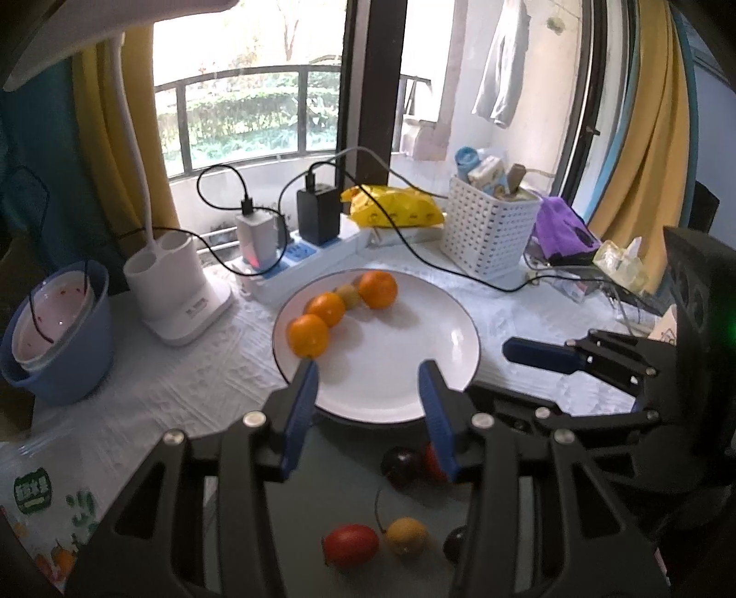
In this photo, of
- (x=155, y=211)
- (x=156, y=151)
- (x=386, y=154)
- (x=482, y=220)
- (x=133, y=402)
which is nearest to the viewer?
(x=133, y=402)

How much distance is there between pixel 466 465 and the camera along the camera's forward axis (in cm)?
6.2

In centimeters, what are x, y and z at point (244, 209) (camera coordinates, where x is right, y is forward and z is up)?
(-12.8, 27.1, 9.4)

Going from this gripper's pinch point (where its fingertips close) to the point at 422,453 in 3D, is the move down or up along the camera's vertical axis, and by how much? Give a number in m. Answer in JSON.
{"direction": "down", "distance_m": 0.069}

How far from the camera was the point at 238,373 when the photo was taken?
0.22 metres

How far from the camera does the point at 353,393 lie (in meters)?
0.21

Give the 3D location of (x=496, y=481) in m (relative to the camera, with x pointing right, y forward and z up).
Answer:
(0.031, 0.051, -0.044)

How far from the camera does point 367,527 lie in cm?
12.6

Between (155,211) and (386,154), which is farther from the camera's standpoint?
(386,154)

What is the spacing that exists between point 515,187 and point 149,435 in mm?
478

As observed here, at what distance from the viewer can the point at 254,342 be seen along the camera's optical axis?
0.829ft

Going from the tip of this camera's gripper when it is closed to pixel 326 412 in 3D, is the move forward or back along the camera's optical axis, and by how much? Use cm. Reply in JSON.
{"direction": "forward", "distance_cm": 4.1}

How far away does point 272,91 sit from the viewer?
348mm

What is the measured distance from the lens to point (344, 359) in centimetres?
24.0

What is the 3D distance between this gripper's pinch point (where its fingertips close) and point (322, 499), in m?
0.10

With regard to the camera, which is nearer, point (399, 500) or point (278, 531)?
point (278, 531)

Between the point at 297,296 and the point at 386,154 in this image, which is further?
the point at 386,154

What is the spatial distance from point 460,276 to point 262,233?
232 mm

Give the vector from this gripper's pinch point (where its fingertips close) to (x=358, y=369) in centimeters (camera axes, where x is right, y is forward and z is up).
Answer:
(-0.6, 10.3, -2.6)

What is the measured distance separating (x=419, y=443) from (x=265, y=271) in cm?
22.3

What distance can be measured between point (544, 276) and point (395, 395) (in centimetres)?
28.3

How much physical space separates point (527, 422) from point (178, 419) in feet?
0.80

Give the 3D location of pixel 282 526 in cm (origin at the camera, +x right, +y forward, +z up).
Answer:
(-5.4, 13.2, -14.8)

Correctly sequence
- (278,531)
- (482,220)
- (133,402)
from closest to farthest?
(278,531) → (133,402) → (482,220)

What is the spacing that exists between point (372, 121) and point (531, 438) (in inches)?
16.65

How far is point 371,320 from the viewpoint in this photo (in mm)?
277

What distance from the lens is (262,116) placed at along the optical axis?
1.222 feet
